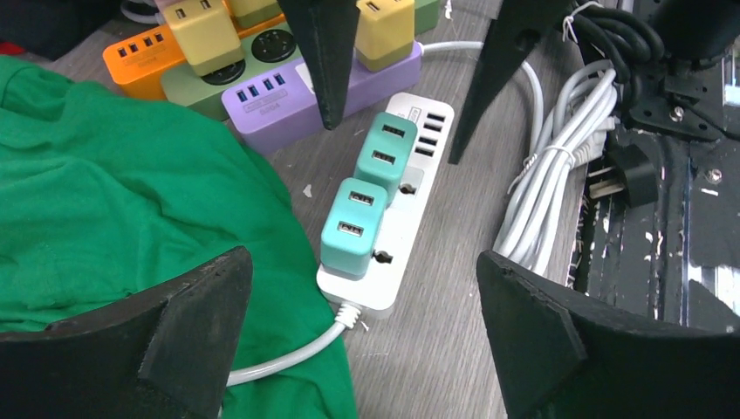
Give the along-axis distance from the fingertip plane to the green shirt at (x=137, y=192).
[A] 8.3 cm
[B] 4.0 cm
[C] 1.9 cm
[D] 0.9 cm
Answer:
A
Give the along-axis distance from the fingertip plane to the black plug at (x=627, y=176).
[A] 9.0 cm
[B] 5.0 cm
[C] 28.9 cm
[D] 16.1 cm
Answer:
A
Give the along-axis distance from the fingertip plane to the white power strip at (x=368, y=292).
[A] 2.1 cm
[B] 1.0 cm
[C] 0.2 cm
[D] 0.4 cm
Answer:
A
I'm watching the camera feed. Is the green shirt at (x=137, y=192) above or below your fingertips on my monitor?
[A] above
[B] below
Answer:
A
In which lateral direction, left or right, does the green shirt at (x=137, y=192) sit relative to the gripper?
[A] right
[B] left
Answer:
B
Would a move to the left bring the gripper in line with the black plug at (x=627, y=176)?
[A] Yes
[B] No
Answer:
B
